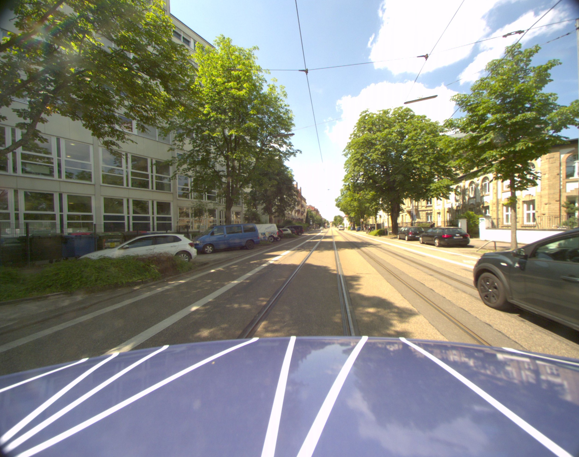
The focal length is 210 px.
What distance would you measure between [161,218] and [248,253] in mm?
10813

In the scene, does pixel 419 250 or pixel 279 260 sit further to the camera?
pixel 419 250

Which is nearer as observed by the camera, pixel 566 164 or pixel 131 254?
pixel 131 254

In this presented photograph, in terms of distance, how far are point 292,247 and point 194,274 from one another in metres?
9.80

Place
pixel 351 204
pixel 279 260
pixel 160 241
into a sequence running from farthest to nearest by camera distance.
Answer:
1. pixel 351 204
2. pixel 279 260
3. pixel 160 241

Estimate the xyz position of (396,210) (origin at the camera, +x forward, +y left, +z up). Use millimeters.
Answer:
(26823, -13641, 2327)

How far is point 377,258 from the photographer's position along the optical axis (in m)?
10.6

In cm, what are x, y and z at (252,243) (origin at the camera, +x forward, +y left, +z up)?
(1587, 272, -112)

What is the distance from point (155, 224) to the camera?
62.8 feet

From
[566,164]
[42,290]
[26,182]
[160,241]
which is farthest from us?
[566,164]

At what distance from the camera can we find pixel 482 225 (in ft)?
55.4

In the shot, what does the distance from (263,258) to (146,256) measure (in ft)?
17.2

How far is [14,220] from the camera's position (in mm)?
13083

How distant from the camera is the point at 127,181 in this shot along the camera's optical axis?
17.5 meters

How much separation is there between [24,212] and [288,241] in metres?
20.2

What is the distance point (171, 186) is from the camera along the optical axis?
2025cm

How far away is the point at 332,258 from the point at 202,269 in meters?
6.08

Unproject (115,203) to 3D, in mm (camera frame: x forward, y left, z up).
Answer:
(20464, 16418, 2380)

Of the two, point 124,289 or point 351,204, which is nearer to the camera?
point 124,289

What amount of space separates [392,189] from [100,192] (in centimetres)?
2892

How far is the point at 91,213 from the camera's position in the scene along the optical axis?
52.0 ft

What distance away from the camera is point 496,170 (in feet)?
29.6

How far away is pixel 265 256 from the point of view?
41.0ft
